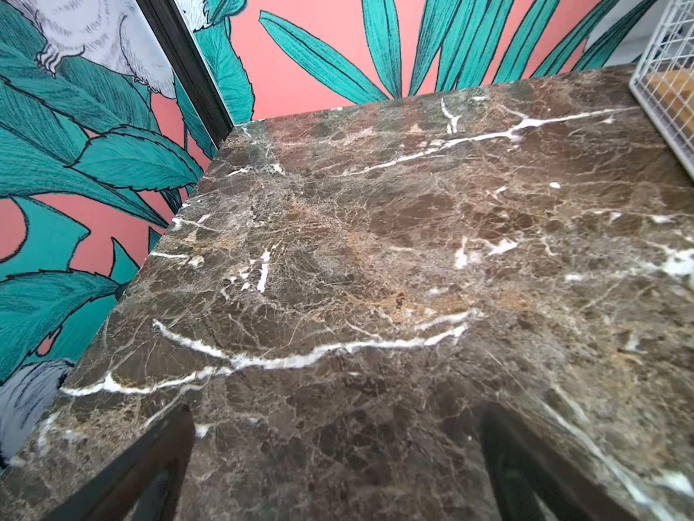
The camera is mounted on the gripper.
1. Distance to the spot at (218,28) exceeds distance to the spot at (2,176) by how much?
14.7 cm.
2. Distance to the spot at (175,207) exceeds distance to the spot at (70,77) by how much?
12.5 cm.
3. Distance to the spot at (183,263) exceeds distance to the spot at (348,434) by how much?
10.4 cm.
